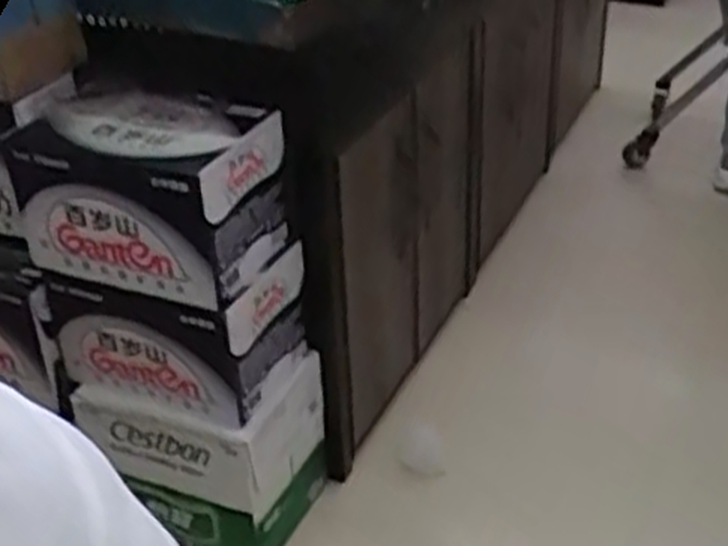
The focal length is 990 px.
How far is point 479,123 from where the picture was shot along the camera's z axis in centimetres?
202.7

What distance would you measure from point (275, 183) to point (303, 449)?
0.52 meters

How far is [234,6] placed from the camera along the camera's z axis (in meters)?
1.36

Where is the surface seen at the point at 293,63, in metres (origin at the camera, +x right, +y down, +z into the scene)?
(-0.106, -0.315, 1.494)

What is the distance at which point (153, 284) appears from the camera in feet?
4.77

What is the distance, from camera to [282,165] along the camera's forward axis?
1.48 meters

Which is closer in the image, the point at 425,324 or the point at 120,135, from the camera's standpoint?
the point at 120,135

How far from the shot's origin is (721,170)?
95.13 inches

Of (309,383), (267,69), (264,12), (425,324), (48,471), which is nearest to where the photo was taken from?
(48,471)

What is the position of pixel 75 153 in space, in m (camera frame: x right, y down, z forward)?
(-0.405, -0.168, 1.410)

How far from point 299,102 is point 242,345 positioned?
37.3 centimetres

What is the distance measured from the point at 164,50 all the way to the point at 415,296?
0.62 metres

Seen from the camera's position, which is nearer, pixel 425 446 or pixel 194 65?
pixel 194 65

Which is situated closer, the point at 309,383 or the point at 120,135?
the point at 120,135

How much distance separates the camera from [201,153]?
1.39 m

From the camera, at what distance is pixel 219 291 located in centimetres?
141.6

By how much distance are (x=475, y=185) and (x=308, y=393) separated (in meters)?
0.62

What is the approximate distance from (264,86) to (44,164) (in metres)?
0.34

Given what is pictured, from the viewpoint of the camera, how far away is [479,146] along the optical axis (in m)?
2.04

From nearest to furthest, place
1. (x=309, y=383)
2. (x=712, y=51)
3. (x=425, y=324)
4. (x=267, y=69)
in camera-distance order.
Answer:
(x=267, y=69) < (x=309, y=383) < (x=425, y=324) < (x=712, y=51)

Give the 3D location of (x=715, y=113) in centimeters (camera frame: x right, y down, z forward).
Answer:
(85.7, -39.0, 237.6)

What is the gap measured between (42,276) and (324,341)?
1.524ft

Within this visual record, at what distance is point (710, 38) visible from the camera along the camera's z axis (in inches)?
91.46
